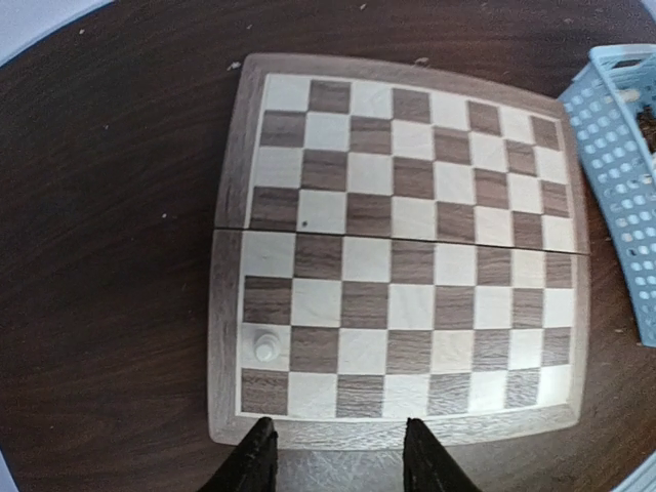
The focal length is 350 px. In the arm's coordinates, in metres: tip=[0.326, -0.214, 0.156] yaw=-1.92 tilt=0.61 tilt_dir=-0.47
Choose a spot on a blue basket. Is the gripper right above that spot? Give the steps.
Blue basket: pixel (613, 153)
Going straight down, the gripper lands at: (326, 373)
Offset right in the picture: about 0.243 m
Offset up in the picture: about 0.163 m
Picture right, in the arm's axes = (cos(yaw), sin(yaw)) = (cos(-1.92), sin(-1.92)) = (-0.342, -0.940)
Picture up, in the arm's axes = (-sin(yaw), cos(yaw)) = (0.940, -0.342)
Move = offset right * picture right + offset up * picture up = 0.243 * (-0.342, -0.940) + 0.163 * (0.940, -0.342) = (0.070, -0.284) m
New position = tip + move = (0.326, -0.214) + (0.070, -0.284) = (0.396, -0.498) m
Length of the move = sqrt(0.070^2 + (-0.284)^2) = 0.292 m
Lined up (within 0.02 m)? 0.292 >= 0.02, so no
